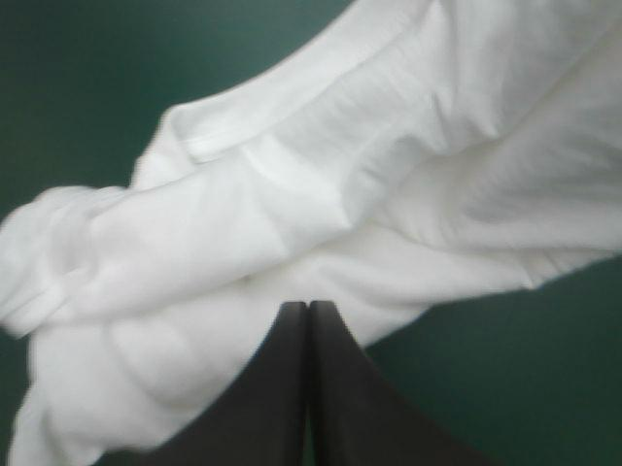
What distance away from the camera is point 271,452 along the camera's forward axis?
0.060m

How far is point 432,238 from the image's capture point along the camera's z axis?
0.200 meters

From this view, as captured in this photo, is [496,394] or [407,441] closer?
[407,441]

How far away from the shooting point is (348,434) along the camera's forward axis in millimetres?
65

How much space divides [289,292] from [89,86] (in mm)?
134

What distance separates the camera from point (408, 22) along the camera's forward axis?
19.8cm

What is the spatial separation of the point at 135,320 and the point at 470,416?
155 millimetres

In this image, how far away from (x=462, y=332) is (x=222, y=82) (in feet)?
0.516

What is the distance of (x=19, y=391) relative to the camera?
0.800ft

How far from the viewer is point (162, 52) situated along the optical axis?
22.1 centimetres

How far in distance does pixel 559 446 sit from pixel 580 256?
0.086 metres

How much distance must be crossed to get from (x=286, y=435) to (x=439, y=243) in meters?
0.147

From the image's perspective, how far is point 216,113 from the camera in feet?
0.702

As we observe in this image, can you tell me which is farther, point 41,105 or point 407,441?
point 41,105

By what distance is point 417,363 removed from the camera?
0.721ft

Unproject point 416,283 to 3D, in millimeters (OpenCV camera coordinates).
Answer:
(45, 31, 197)

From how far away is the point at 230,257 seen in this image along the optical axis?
192mm

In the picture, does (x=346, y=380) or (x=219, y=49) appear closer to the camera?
(x=346, y=380)

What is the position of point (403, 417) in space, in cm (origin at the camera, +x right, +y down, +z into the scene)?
(1.4, 3.0, 7.0)

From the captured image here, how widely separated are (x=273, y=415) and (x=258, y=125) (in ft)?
0.516

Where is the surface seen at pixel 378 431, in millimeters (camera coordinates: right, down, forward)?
(10, 30, 66)
